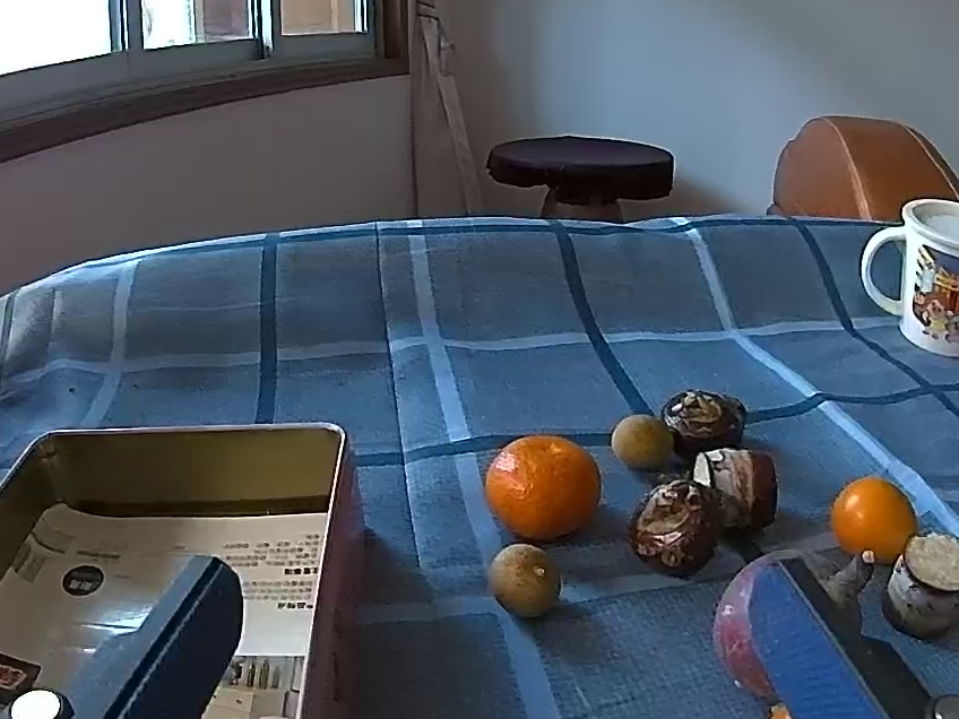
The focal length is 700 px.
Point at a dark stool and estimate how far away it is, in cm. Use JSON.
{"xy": [588, 176], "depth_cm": 210.5}
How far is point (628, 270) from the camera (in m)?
0.49
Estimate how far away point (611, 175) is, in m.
2.10
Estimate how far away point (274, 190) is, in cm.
178.9
